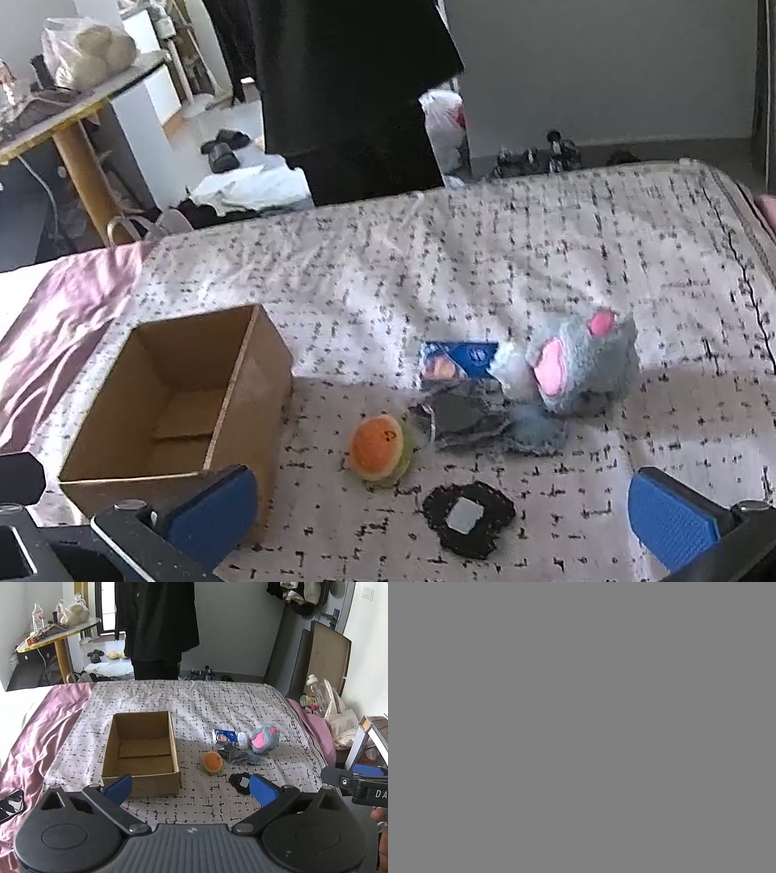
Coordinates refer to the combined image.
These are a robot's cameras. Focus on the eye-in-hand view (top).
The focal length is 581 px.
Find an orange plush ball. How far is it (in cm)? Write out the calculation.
Pixel: (380, 445)
Endpoints: (359, 478), (402, 421)
Size in the image = sqrt((402 - 359)**2 + (478 - 421)**2) = 71 px
Actual size ~ 5.6 cm
Depth = focal length * actual size / size in the image = 581 * 5.6 / 71 = 45.8 cm
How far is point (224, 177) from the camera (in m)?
2.143
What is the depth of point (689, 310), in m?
0.526
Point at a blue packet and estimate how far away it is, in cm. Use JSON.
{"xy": [457, 360], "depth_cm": 52.3}
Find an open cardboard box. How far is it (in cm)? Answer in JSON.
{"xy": [176, 409], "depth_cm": 55.0}
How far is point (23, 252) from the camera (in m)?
1.253
